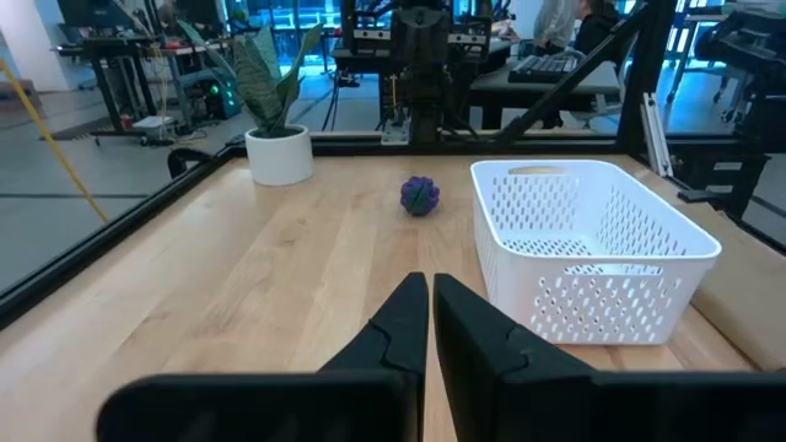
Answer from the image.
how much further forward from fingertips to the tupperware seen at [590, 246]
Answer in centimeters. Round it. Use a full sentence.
To be level with the tupperware seen at [590, 246], the gripper must still advance 30 cm.
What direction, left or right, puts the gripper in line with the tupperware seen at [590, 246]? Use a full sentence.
Horizontally, the tupperware seen at [590, 246] is offset from the gripper to the right.
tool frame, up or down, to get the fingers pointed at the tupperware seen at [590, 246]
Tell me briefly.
Move the gripper down.
